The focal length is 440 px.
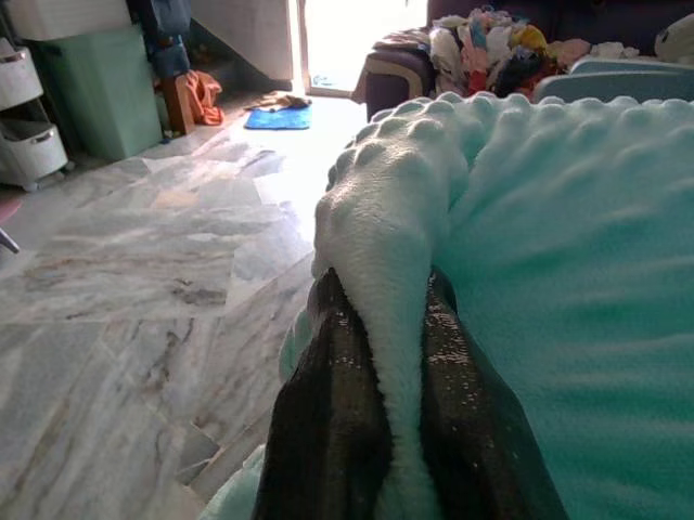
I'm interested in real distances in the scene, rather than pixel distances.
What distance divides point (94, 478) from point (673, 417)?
43.62 inches

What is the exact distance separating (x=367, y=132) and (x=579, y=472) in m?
0.10

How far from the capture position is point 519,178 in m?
0.12

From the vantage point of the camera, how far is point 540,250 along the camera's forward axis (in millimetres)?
111

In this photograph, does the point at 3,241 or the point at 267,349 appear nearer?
the point at 267,349

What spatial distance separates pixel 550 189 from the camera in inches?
4.71

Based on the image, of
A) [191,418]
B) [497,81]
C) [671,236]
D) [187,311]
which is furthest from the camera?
[497,81]

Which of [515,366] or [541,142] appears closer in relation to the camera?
[515,366]

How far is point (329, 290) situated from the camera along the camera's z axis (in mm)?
74

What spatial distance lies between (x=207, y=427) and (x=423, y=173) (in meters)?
1.05

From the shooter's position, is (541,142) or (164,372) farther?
(164,372)

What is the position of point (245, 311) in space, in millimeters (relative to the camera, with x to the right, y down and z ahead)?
(-316, 157, 1306)

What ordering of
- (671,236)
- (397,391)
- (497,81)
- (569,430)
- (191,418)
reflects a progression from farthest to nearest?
1. (497,81)
2. (191,418)
3. (671,236)
4. (569,430)
5. (397,391)

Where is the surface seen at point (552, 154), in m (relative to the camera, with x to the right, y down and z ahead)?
(0.056, -0.029, 0.124)

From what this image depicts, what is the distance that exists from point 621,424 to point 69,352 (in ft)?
4.53

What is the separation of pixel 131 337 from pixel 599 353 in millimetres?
1325

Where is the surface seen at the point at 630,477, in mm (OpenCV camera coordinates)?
(51, 40, 80)

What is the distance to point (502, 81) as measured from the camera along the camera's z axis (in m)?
1.65

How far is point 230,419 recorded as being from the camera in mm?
1021

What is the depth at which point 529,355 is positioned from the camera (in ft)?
0.32

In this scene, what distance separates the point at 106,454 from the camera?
0.95 meters

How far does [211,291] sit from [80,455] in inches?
21.90

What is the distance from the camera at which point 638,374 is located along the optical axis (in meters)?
0.09
